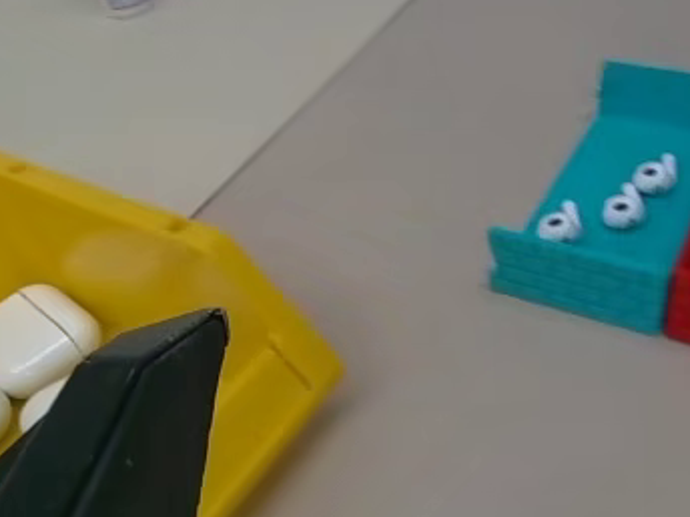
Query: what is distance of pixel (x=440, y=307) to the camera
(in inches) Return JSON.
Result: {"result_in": 12.7}
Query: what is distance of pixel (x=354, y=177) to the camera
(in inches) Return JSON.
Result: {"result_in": 15.8}
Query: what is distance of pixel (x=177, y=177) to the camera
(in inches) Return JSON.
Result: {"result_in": 16.7}
